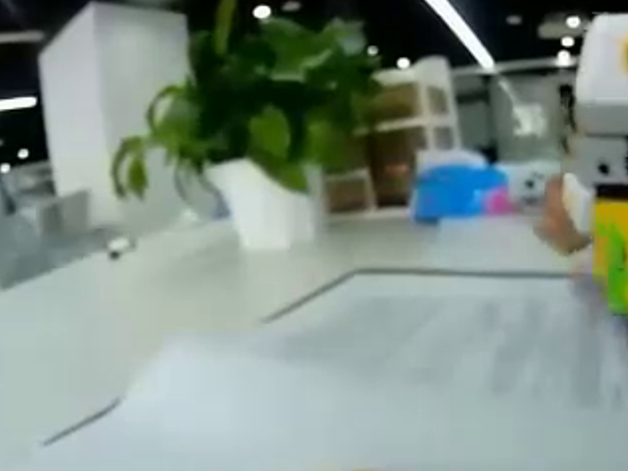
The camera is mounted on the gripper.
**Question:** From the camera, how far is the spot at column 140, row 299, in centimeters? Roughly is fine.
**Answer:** 44 cm

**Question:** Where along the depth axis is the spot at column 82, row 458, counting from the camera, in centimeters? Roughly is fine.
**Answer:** 15 cm

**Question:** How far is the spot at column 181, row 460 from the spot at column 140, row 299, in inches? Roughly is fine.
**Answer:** 13 in

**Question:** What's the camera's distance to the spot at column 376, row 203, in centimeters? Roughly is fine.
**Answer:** 70 cm

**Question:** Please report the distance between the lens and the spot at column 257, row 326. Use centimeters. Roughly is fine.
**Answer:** 29 cm

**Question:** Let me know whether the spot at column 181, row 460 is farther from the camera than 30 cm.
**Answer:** No

